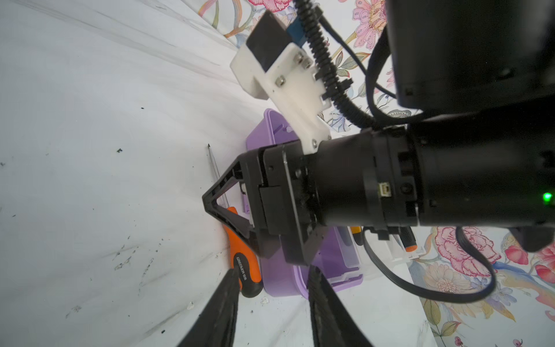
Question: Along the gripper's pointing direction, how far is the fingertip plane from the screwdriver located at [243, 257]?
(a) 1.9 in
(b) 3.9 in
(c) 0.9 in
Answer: (b) 3.9 in

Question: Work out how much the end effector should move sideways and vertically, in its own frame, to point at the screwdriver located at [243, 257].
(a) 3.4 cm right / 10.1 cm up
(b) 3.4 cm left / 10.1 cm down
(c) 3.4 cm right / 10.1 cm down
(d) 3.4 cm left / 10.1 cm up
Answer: (b) 3.4 cm left / 10.1 cm down

